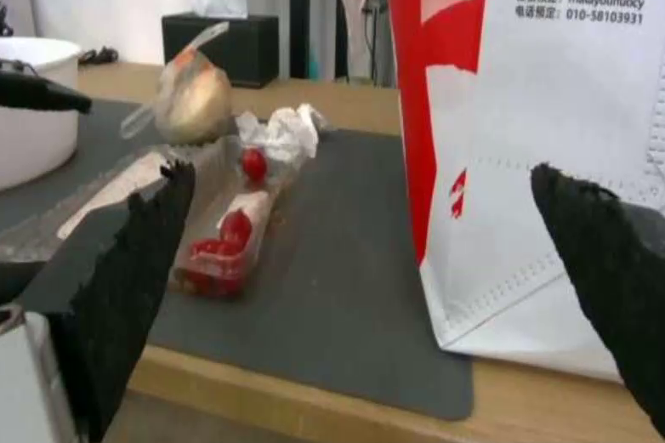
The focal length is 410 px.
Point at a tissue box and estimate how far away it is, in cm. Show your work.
Location: (245, 51)
Edges: (163, 48), (278, 52)
Size in the image = √((278 - 163)² + (52 - 48)²) = 115 px
Real size ≈ 22.7 cm
Distance = focal length × real size / size in the image = 410 × 22.7 / 115 = 80.9 cm
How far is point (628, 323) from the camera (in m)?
0.09
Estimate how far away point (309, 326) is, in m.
0.28
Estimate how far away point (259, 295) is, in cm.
30.3
